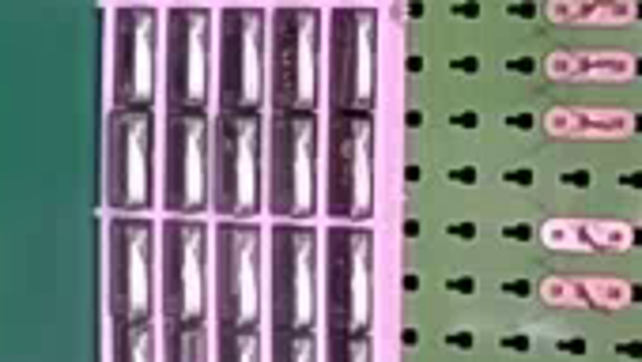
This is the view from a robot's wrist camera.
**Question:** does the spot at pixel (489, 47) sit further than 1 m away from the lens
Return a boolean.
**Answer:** False

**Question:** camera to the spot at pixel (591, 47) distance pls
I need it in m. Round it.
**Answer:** Looks like 0.70 m.

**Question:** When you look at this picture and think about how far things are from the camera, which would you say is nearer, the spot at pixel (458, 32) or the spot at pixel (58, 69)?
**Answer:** I'd say the spot at pixel (58, 69).

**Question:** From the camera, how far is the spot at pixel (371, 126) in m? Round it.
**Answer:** Roughly 0.59 m from the viewpoint.

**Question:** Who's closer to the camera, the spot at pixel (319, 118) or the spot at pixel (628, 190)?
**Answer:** The spot at pixel (319, 118) sits closer.

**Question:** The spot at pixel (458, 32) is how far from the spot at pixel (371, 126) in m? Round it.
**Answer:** Best guess: 0.18 m.

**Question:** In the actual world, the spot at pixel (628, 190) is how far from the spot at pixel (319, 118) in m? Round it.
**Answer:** Just about 0.30 m.

